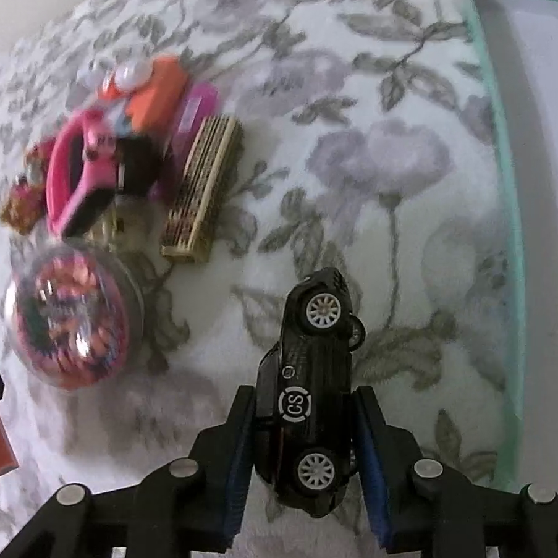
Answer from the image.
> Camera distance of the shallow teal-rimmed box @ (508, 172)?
approx. 13.3 centimetres
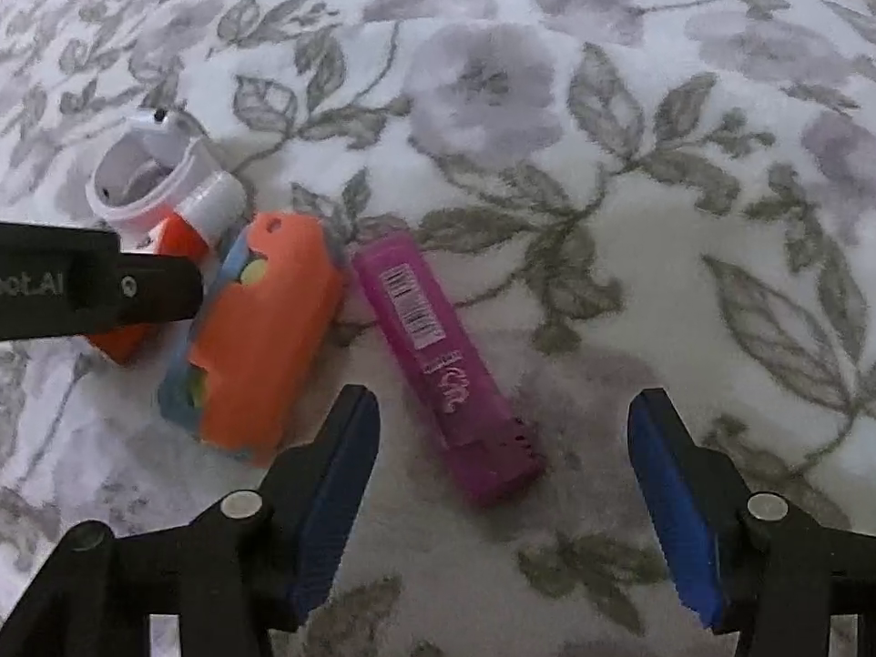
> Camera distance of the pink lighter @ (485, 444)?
approx. 12.8 centimetres
